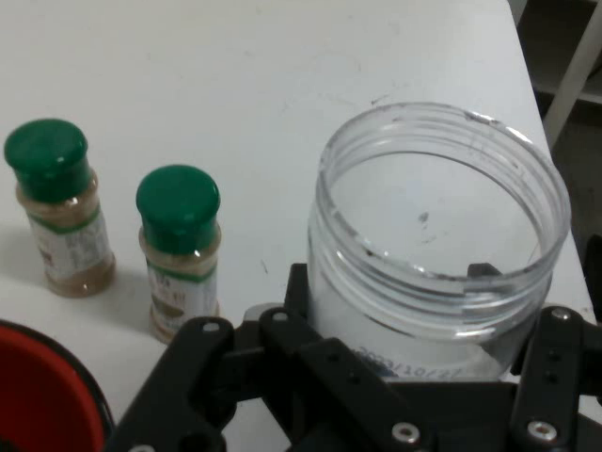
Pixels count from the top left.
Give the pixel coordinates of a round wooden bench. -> Not in view.
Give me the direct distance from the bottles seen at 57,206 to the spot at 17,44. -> 29.5cm.
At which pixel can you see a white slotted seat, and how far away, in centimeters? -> No white slotted seat in this image.
